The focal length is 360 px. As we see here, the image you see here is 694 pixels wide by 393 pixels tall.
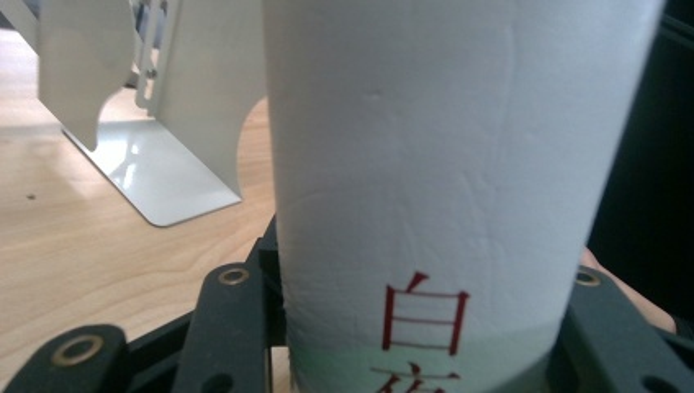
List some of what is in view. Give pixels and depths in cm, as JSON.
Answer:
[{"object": "rack", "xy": [166, 174], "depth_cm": 30.4}]

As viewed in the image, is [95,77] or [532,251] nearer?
[532,251]

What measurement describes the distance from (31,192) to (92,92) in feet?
0.252

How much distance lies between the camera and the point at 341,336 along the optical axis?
0.207 ft

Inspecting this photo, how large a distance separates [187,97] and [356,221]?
32.0 cm

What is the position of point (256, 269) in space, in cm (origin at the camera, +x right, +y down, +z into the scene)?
(-2.1, 1.6, 8.0)

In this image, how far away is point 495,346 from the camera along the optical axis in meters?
0.062

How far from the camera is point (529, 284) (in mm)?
56

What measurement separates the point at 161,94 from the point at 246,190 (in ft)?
0.407

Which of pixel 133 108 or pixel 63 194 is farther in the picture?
pixel 133 108

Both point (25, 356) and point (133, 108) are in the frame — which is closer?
point (25, 356)

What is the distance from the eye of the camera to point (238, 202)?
12.70 inches

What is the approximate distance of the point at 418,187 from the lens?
4.9cm

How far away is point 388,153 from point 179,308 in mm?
218

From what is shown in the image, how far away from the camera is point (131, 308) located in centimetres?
20.6

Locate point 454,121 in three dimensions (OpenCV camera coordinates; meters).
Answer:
(0.014, -0.010, 0.045)

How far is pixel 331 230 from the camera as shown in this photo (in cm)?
5.4

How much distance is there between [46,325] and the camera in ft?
0.588
